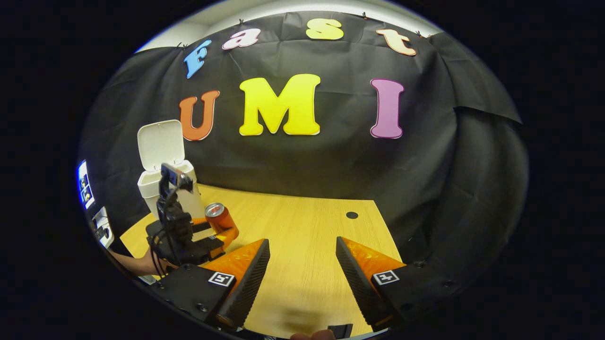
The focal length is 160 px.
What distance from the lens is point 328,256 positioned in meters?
0.413

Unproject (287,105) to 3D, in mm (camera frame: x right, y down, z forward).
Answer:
(-65, -325, 565)

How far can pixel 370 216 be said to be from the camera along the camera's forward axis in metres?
0.612

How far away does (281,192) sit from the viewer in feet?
2.491

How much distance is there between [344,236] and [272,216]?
0.997 feet

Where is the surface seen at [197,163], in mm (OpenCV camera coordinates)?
(-600, -71, 704)

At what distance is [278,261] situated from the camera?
383 mm

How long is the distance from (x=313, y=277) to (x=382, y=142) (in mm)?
632

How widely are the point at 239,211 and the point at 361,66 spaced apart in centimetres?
91.9

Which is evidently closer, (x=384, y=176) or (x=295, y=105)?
(x=295, y=105)

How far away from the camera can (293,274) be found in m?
0.341

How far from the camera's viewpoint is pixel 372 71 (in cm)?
46.3

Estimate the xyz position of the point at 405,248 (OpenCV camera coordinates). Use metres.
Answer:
(0.730, 0.594, 0.771)

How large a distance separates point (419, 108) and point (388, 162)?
34.8cm

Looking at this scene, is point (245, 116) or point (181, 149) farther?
point (245, 116)

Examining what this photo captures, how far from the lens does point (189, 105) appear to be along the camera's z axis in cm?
57.4

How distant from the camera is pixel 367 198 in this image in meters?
0.716

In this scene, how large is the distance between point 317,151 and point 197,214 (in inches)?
21.38

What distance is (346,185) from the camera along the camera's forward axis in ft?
2.293

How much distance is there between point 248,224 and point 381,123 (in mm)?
719

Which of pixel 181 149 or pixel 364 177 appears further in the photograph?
pixel 364 177
